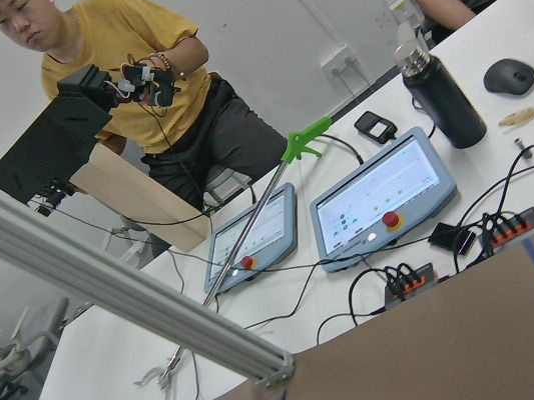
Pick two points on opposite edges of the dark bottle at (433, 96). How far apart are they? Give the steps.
Actual size: about 6.5 cm
Edges: (422, 105), (455, 82)
Size in pixels = sqrt((455 - 422)^2 + (105 - 82)^2) = 40 px
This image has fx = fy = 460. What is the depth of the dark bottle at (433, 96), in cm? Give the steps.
Depth = focal length * actual size / size in pixels = 460 * 6.5 / 40 = 74.8 cm
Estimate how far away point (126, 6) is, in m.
1.408
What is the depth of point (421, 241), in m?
0.803
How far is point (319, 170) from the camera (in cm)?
116.0
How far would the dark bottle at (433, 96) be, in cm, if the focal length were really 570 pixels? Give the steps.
Depth = focal length * actual size / size in pixels = 570 * 6.5 / 40 = 92.6 cm
